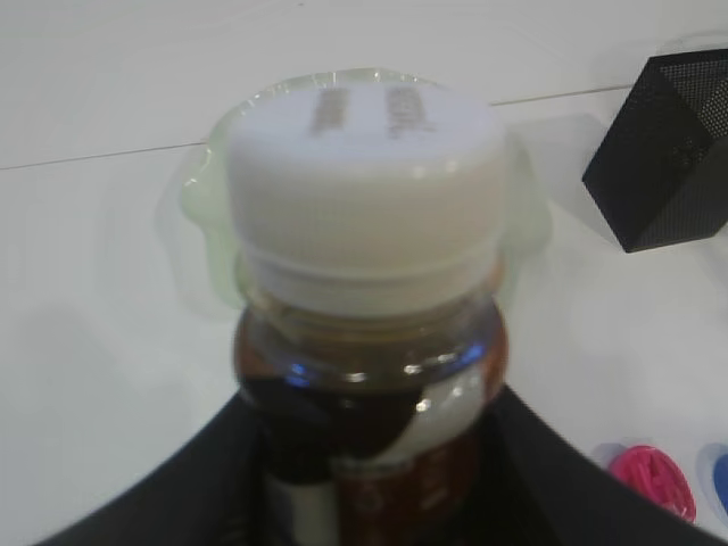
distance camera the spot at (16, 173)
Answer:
39.8 cm
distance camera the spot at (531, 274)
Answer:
38.2 cm
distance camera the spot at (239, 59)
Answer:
48.6 cm
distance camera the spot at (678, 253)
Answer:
40.0 cm
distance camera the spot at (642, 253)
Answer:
39.8 cm
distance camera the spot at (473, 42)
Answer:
52.5 cm
